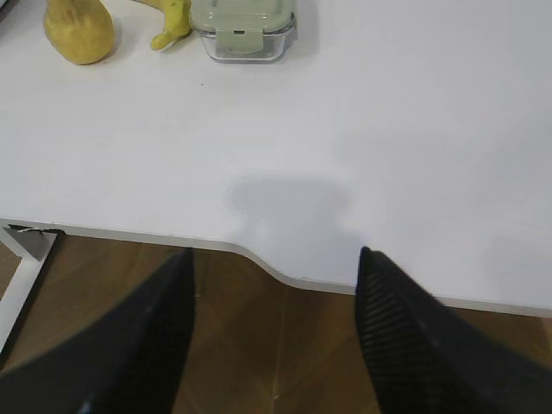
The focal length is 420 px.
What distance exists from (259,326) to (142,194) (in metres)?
0.876

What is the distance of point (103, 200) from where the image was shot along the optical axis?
1.222 feet

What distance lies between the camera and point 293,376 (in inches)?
43.08

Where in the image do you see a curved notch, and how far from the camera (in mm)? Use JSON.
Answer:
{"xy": [268, 263], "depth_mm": 340}

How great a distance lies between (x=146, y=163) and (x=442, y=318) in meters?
0.351

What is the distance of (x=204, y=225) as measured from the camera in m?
0.359

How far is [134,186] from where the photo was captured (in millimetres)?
380

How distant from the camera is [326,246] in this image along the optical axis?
34.7 cm

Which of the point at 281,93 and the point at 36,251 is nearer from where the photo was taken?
the point at 281,93

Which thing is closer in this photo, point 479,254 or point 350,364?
point 479,254

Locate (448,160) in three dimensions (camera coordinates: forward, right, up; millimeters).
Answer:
(392, 158, 28)

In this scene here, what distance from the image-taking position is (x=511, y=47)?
0.479 meters

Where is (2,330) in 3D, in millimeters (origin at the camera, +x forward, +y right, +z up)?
(1149, -743, -376)

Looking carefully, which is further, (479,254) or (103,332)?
(479,254)

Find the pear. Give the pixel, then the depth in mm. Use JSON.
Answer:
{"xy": [78, 29], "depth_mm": 425}

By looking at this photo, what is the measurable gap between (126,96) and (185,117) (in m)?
0.072

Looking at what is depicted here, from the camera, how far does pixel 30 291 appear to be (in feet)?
4.006

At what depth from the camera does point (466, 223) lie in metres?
0.355

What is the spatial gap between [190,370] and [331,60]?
0.926 metres
